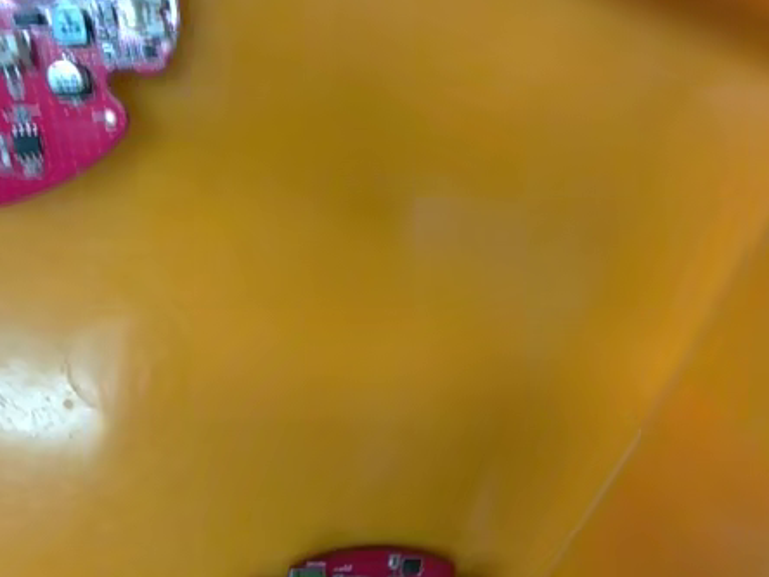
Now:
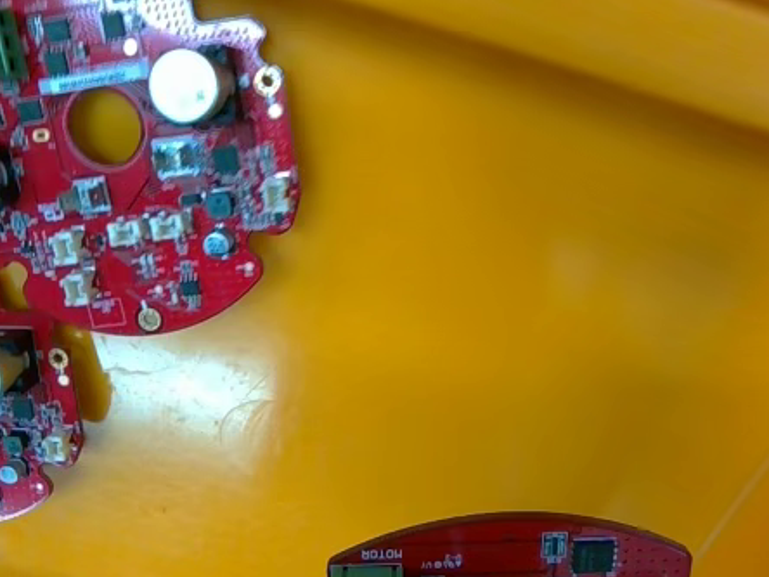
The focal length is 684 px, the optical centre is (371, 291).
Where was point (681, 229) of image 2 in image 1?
[611, 98]
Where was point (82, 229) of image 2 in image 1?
out of view
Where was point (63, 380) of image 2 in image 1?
out of view
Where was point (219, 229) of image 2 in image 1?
[69, 59]
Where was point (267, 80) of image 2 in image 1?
out of view
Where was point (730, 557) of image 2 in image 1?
[645, 474]
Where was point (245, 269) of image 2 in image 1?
[104, 120]
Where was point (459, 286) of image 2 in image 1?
[370, 162]
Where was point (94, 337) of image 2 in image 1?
out of view
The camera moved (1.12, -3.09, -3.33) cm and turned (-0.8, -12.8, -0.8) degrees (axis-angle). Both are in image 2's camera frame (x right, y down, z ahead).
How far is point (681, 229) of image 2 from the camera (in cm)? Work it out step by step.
Match in image 1: (611, 98)
Lens distortion: small
Without the rotation = (611, 98) rotated by (0.8, 12.8, 0.8) degrees = (805, 70)
Shift in y = 70 - 229 = -159 px
Pixels from centre = 70 - 291 = -221 px
Depth = (focal length * move down - pixels from centre * move ahead) / shift = (684 * (-3.09) - (-221) * (-3.33)) / (-159) = (-2113.56 - 735.93) / (-159) = -2849.49 / (-159) = 17.9 cm
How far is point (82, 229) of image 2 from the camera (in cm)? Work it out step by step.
Match in image 1: out of view, so can't triangulate
Depth ~ 17.4 cm
